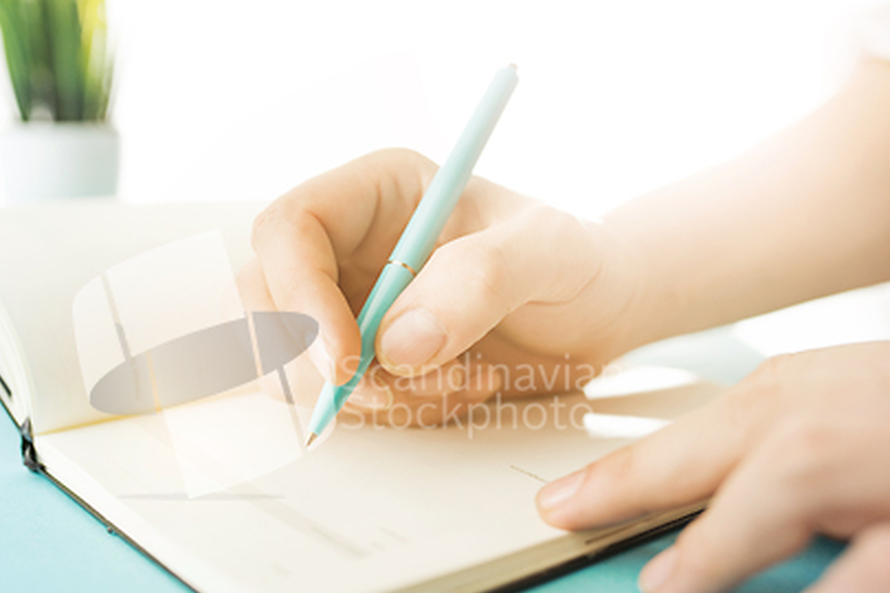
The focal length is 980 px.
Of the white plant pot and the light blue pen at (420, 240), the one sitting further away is the white plant pot.
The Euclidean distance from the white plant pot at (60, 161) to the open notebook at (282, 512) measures 417 millimetres.
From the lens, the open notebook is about 262 millimetres away.
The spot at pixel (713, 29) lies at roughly 786 millimetres from the camera.
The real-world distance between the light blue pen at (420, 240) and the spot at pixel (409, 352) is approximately 39 millimetres.
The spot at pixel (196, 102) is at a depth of 801 millimetres.
